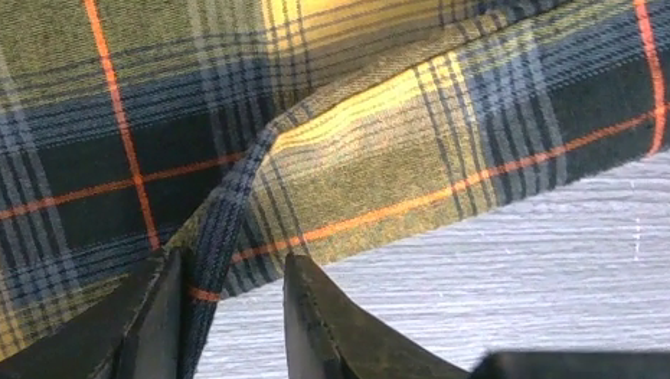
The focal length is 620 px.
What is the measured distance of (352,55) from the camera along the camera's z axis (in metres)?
0.163

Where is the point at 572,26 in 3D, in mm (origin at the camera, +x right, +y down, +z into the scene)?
(53, -37, 150)

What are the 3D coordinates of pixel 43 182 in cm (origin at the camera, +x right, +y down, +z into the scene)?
(-7.3, -0.2, 14.7)

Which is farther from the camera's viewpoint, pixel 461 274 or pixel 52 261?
pixel 461 274

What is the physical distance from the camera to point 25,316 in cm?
15.6

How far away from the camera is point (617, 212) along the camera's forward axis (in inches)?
8.96

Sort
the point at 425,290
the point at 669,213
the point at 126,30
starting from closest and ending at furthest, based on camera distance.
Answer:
the point at 126,30 < the point at 425,290 < the point at 669,213

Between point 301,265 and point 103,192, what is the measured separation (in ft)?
0.193

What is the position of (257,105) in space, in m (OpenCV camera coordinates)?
(-0.020, -0.021, 0.158)

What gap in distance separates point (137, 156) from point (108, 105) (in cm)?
1.5

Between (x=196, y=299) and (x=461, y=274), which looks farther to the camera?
(x=461, y=274)

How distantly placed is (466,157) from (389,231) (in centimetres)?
2.6

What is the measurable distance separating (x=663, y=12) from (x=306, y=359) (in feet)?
0.387

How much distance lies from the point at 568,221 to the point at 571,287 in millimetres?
31

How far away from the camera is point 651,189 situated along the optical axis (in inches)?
8.99

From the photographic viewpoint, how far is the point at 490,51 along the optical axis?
14.8cm

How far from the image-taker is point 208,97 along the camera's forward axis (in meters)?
0.153

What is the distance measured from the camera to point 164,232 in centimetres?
16.2

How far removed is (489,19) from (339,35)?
35mm

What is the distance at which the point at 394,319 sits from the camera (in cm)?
21.5

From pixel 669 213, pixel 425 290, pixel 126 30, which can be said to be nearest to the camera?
pixel 126 30

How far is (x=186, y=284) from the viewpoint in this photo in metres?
0.144

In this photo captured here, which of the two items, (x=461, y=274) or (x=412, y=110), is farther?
(x=461, y=274)
